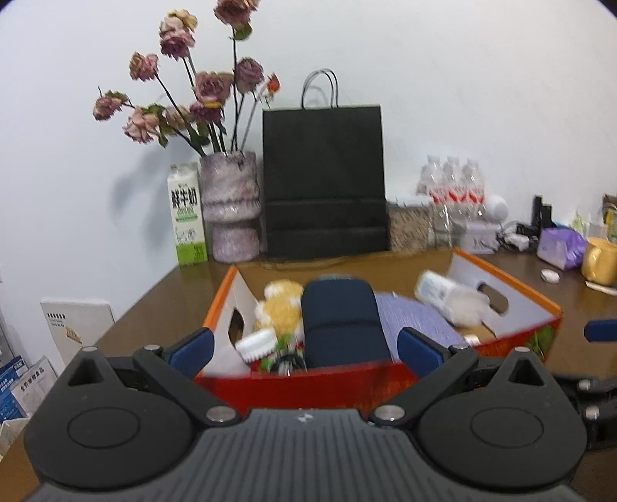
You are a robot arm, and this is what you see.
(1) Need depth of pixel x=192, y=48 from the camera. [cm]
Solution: 56.8 centimetres
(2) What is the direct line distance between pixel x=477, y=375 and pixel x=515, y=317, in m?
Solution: 0.253 metres
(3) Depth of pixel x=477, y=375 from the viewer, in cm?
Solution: 7.9 centimetres
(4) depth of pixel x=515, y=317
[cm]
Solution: 25.7 centimetres
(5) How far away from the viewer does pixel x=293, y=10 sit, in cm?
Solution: 54.0 centimetres
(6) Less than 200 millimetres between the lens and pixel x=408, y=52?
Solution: no
